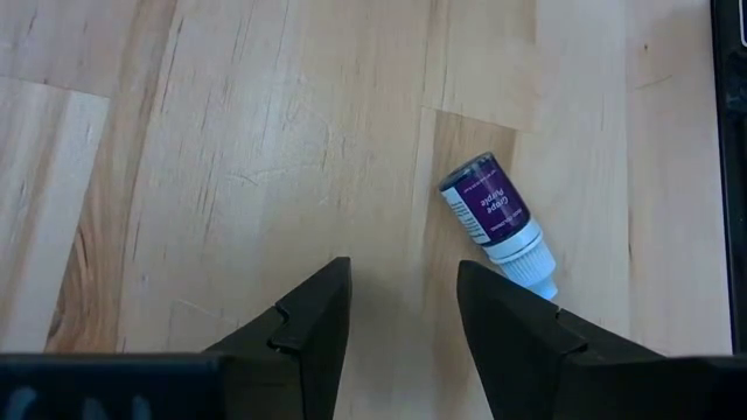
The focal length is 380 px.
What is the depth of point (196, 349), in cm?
9.8
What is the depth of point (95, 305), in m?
0.093
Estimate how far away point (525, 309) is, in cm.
7.5
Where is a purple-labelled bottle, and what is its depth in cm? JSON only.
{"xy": [498, 222], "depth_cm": 10.8}
